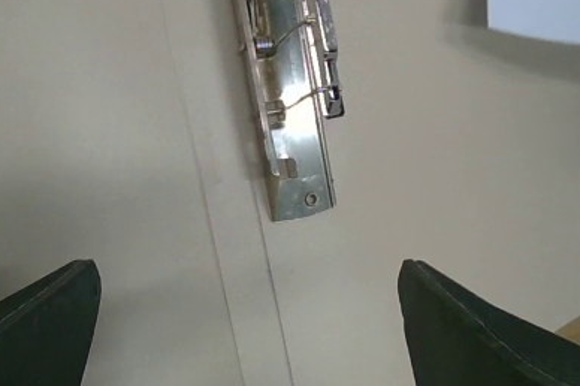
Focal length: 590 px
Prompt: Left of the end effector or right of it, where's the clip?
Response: Right.

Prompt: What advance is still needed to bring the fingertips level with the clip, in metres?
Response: 0.113 metres.

